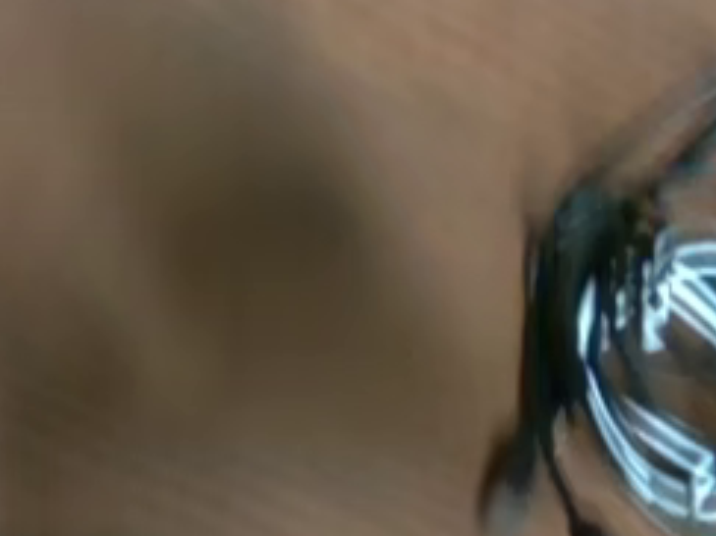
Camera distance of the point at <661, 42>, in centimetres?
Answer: 40.6 cm from the camera.
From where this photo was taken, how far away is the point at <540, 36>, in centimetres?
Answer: That's 38.5 cm.
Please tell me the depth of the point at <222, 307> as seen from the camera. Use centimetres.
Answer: It's about 30.3 cm away.
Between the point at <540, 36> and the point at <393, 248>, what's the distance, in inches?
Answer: Close to 4.7 in.
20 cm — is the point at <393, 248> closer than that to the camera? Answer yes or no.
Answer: No
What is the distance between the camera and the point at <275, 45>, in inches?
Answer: Somewhere near 13.5 in.
